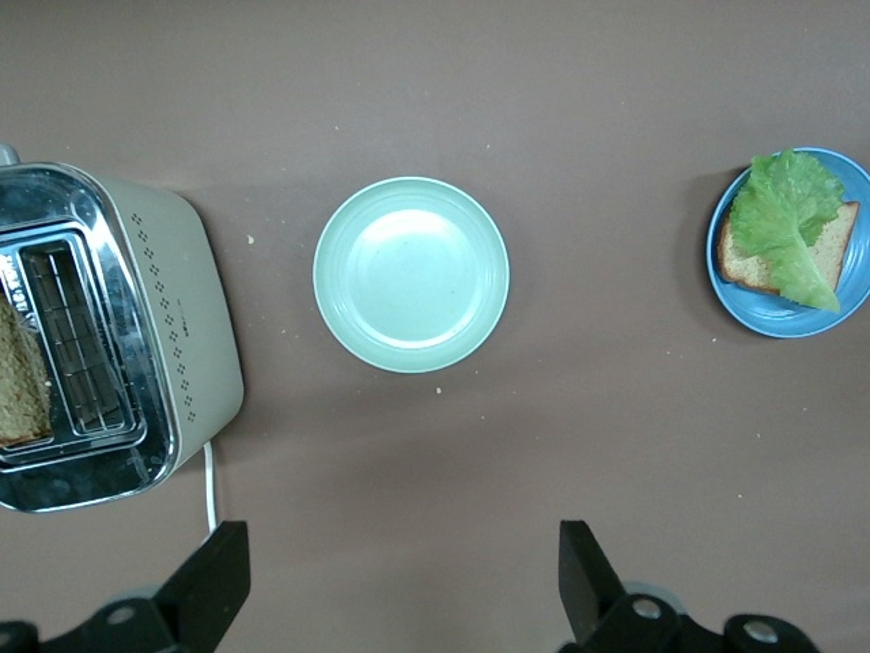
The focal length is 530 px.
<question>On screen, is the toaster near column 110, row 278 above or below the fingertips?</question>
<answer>above</answer>
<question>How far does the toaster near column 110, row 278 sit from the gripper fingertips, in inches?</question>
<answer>about 12.4 in</answer>
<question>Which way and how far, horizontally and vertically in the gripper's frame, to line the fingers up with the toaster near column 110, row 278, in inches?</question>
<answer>left 8.7 in, up 3.2 in</answer>
